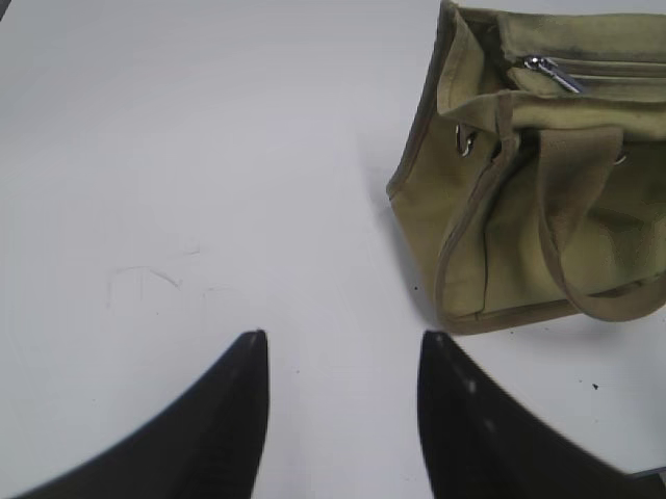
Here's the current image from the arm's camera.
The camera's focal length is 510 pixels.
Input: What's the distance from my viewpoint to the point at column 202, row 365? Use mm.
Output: 364 mm
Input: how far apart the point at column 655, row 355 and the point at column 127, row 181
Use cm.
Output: 47.0 cm
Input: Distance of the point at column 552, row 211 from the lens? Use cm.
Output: 31.3 cm
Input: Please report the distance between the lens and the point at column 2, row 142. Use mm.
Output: 529 mm
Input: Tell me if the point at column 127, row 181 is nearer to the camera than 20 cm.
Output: No
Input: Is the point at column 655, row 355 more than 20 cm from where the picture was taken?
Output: Yes
